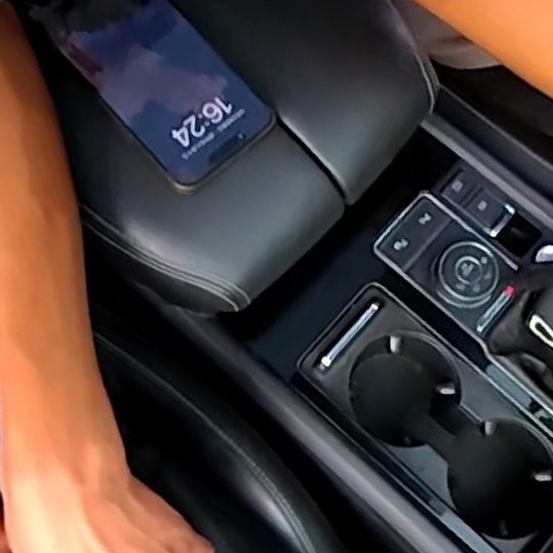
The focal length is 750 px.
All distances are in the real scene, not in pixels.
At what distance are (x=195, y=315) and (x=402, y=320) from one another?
6.04 inches

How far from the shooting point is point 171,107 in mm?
450

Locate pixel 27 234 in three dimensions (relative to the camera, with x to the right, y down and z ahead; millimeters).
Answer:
(-128, -22, 392)

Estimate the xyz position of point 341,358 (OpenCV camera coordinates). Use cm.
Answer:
(4.7, 6.0, 54.3)

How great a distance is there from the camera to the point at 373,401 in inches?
24.51

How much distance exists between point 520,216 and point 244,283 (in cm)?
24.5

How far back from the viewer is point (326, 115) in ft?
1.560

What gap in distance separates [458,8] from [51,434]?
0.314 metres

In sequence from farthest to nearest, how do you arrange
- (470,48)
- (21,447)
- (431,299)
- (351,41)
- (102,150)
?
(470,48) → (431,299) → (351,41) → (102,150) → (21,447)

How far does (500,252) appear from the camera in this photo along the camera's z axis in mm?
559

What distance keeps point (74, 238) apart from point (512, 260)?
32.2 cm

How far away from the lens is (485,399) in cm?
54.9

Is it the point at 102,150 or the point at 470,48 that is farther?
the point at 470,48

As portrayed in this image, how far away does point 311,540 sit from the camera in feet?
1.756

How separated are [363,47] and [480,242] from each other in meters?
0.171

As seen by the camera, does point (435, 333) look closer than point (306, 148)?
No

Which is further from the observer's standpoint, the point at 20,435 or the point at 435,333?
the point at 435,333

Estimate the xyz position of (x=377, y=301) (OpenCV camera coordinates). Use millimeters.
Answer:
(75, 18, 556)

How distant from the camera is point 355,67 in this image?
0.491 metres

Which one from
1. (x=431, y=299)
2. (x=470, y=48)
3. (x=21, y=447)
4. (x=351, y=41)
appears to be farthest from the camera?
(x=470, y=48)

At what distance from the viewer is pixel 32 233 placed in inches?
15.46

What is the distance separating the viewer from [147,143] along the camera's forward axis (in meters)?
0.445

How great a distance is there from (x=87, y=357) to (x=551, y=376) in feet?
1.078
